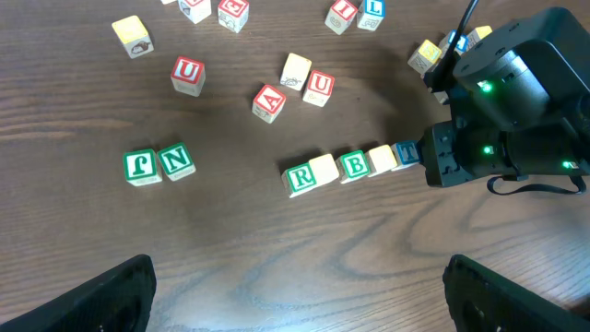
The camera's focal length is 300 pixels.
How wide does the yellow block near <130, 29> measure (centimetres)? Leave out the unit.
3.0
